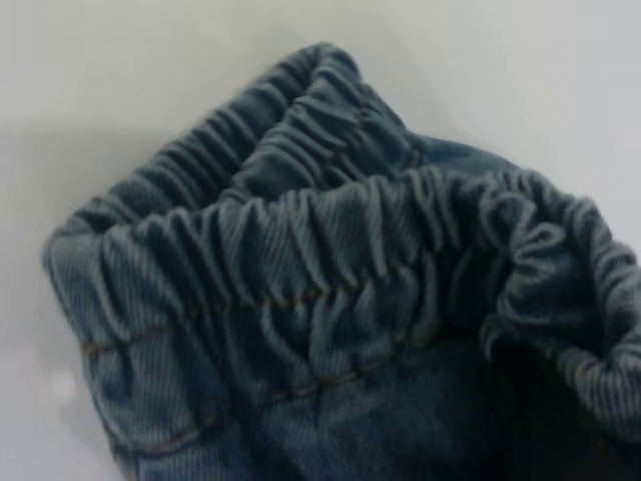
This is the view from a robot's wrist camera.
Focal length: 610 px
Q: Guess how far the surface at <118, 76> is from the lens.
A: 5.7 in
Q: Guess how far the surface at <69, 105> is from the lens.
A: 5.4 in
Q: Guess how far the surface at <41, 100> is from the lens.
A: 5.2 in
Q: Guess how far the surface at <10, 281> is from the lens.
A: 4.9 in
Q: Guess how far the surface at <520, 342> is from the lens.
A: 4.8 in
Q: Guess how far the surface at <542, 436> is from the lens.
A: 3.7 in
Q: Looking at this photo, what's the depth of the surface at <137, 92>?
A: 5.7 in
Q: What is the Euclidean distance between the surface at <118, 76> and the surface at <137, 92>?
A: 0.2 in
